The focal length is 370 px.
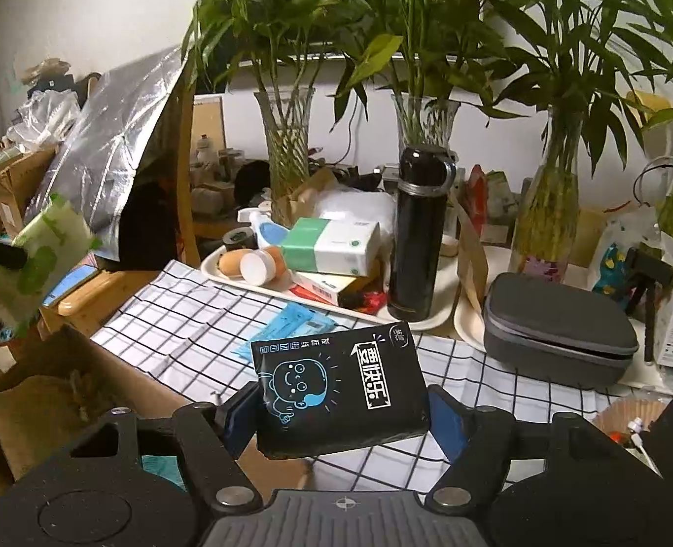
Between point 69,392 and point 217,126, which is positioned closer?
point 69,392

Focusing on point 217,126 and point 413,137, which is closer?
point 413,137

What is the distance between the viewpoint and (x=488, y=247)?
27.35 inches

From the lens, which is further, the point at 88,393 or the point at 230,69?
the point at 230,69

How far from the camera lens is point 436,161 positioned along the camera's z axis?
0.400m

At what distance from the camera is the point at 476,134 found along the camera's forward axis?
956 millimetres

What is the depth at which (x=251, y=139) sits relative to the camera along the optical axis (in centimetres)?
132.2

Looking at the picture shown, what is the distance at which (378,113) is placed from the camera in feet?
3.593

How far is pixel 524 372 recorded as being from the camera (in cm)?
40.6

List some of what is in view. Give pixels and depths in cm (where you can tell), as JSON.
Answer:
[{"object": "blue soft pack", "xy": [284, 328]}, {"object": "cardboard box", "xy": [49, 403], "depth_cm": 24.1}, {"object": "desk", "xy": [187, 324], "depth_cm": 52.1}]

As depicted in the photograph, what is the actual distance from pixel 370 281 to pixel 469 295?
0.153 metres

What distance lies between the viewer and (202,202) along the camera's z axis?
1.055 meters

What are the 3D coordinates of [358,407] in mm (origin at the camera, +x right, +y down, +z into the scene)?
(7, 44, 116)

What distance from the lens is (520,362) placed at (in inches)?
15.61

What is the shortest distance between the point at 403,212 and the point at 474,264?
136mm

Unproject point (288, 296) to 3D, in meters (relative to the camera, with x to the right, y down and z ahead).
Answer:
(-0.072, 0.034, 0.553)

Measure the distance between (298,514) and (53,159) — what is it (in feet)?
3.875

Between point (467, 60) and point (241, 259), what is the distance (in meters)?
0.475
